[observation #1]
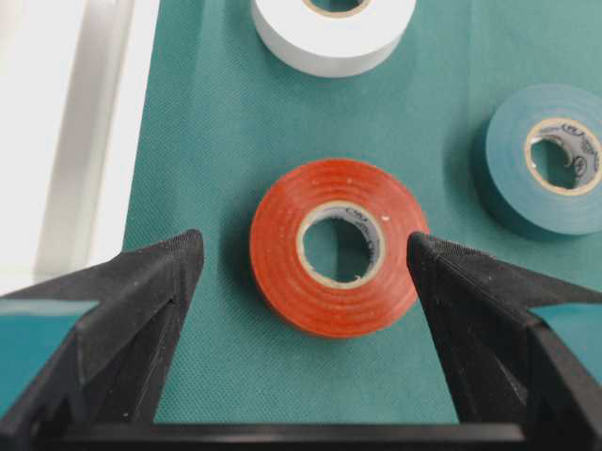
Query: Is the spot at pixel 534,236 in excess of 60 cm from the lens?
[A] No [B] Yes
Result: [A] No
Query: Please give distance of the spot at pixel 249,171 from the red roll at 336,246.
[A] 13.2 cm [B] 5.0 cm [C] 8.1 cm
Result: [B] 5.0 cm
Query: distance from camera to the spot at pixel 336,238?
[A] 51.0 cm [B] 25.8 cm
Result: [B] 25.8 cm
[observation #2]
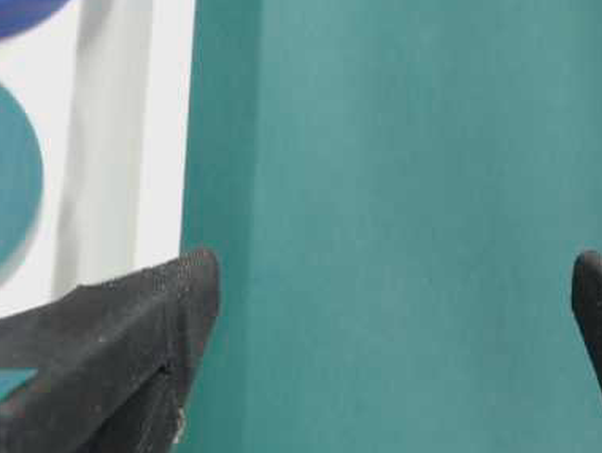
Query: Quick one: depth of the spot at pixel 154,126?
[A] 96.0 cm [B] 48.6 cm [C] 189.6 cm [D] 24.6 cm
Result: [D] 24.6 cm
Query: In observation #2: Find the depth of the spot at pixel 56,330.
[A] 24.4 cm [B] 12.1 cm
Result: [B] 12.1 cm
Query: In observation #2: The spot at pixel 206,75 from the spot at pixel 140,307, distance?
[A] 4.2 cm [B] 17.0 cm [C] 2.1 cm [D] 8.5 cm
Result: [B] 17.0 cm
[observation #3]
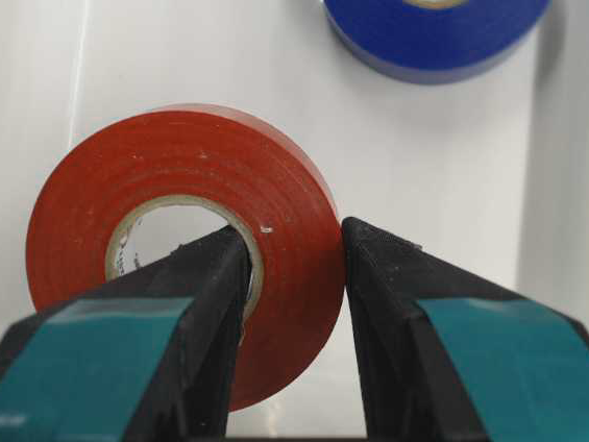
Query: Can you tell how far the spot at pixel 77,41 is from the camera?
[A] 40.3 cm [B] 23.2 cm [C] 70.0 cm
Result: [B] 23.2 cm
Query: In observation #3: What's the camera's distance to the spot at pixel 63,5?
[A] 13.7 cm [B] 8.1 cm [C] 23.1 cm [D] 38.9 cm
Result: [C] 23.1 cm
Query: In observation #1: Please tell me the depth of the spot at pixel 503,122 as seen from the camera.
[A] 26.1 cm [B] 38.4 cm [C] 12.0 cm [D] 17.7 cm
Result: [A] 26.1 cm
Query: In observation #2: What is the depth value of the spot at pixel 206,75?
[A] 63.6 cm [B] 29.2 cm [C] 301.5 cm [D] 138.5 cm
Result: [B] 29.2 cm
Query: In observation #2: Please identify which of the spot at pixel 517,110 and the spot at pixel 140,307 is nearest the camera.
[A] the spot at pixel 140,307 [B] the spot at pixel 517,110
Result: [A] the spot at pixel 140,307
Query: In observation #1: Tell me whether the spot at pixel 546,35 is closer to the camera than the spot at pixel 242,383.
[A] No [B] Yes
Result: [A] No
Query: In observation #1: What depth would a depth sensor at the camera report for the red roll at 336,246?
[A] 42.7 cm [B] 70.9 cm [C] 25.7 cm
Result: [C] 25.7 cm
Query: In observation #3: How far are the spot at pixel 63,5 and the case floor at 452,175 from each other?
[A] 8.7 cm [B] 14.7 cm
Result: [B] 14.7 cm
